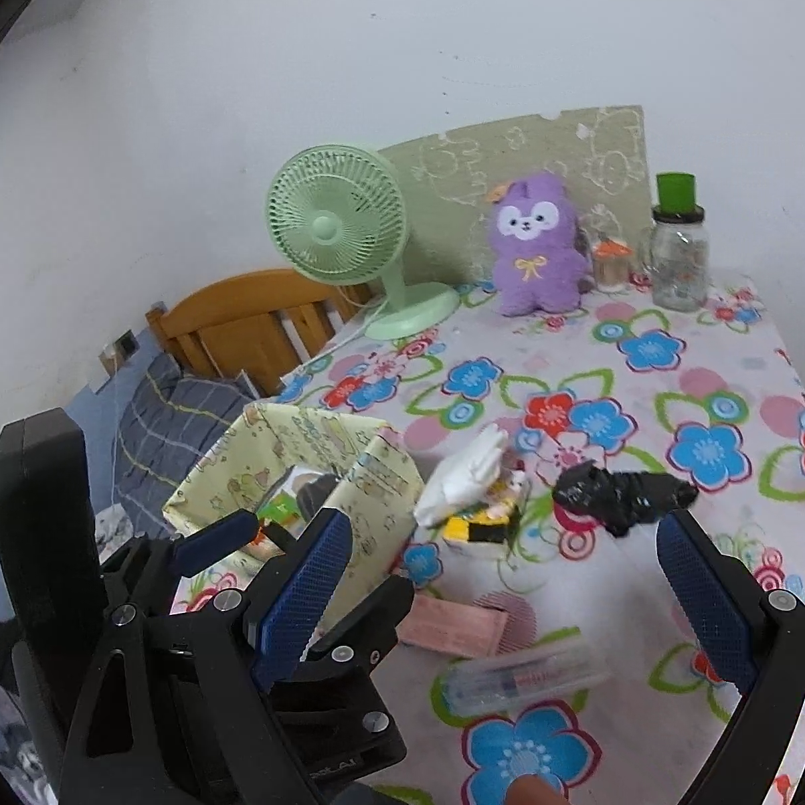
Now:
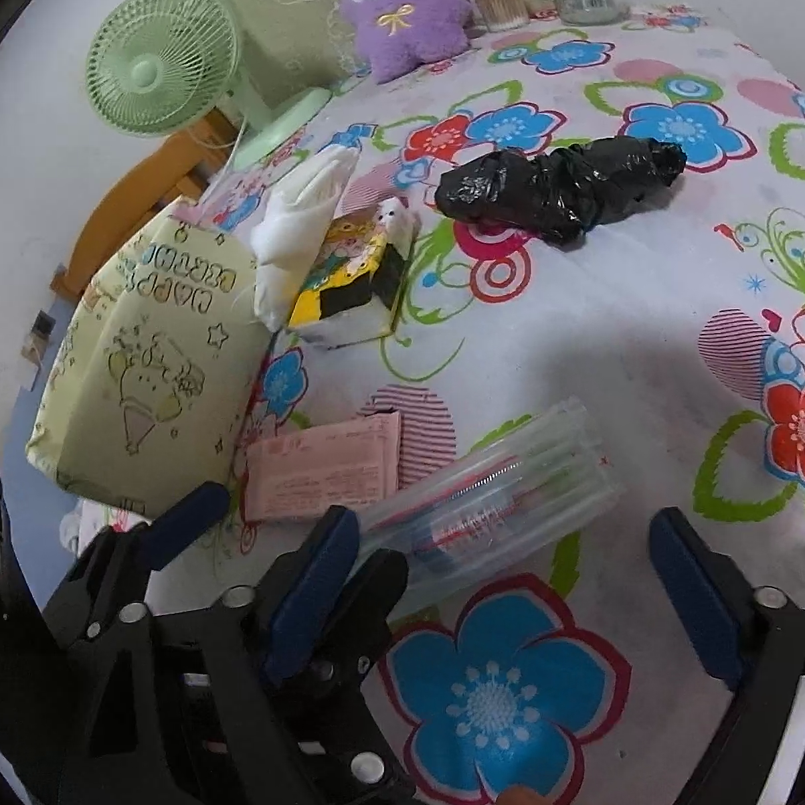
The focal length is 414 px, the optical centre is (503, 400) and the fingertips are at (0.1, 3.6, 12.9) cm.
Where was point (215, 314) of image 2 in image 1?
[391, 509]
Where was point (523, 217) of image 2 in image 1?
[598, 513]
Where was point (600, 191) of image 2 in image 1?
[643, 511]
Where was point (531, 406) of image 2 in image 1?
[579, 624]
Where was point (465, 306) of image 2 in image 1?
[553, 557]
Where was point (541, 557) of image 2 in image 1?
[568, 694]
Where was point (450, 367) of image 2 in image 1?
[539, 591]
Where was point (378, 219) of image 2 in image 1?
[510, 484]
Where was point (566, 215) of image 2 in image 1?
[622, 520]
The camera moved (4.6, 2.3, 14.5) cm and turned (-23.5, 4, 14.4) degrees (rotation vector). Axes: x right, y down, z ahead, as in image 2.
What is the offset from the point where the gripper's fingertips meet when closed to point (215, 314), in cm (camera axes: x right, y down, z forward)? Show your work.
In image 1: (391, 509)
Lens distortion: too large to triangulate
Depth ≈ 17.3 cm
Right of the camera ≈ -15.0 cm
Down from the camera ≈ -4.5 cm
From the fingertips = (right, down, depth) - fingertips = (-15.0, -4.5, 17.3) - (0.1, 3.6, 12.9) = (-15.1, -8.1, 4.4) cm
Between the fingers? no
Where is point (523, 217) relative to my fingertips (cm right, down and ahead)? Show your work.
In image 1: (598, 513)
Lens distortion: too large to triangulate
Depth ≈ 16.5 cm
Right of the camera ≈ 0.9 cm
Down from the camera ≈ -7.9 cm
From the fingertips = (right, down, depth) - fingertips = (0.9, -7.9, 16.5) - (0.1, 3.6, 12.9) = (0.8, -11.5, 3.6) cm
Between the fingers? no
